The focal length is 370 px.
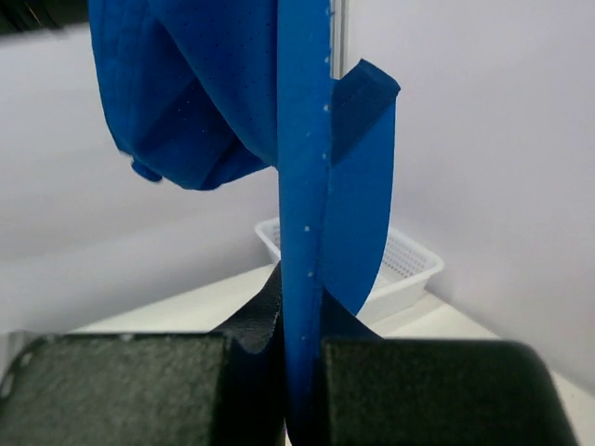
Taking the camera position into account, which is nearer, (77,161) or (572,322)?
(572,322)

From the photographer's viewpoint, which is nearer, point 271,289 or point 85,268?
point 271,289

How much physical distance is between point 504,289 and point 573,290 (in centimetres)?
10.8

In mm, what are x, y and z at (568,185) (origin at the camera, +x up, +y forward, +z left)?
(55, 498, -369)

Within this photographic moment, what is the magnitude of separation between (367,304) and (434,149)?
31.0cm

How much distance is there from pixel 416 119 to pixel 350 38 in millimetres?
247

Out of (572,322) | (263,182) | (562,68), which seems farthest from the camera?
(263,182)

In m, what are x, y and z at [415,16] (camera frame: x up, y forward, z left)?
(0.365, 0.629, -0.198)

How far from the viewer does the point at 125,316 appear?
0.72 meters

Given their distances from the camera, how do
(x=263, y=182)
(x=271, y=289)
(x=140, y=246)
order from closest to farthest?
(x=271, y=289)
(x=140, y=246)
(x=263, y=182)

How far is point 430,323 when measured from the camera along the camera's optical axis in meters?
0.68

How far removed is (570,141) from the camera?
0.48 metres

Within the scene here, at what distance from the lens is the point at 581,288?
0.52 m

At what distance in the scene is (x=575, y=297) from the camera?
1.733 feet

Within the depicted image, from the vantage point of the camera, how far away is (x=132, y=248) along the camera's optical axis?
2.416 ft

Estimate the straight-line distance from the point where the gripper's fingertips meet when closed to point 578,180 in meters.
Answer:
0.51

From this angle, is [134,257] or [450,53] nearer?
[450,53]

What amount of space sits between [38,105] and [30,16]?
408mm

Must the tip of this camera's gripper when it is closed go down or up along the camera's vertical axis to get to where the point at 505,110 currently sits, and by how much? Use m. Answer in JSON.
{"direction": "up", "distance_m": 0.191}

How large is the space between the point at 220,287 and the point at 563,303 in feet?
2.06

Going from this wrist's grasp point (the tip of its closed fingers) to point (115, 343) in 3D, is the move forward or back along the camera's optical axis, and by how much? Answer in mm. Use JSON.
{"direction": "back", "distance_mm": 115}

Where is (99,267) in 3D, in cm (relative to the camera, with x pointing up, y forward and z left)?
(-8.3, 71.6, 40.0)

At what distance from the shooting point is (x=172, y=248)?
0.79 m

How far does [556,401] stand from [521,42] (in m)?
0.61

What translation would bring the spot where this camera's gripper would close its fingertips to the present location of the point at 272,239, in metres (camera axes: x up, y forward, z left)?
(-0.015, 0.693, 0.066)

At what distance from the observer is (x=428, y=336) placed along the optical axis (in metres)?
0.65

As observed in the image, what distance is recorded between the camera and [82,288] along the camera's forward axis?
712 millimetres
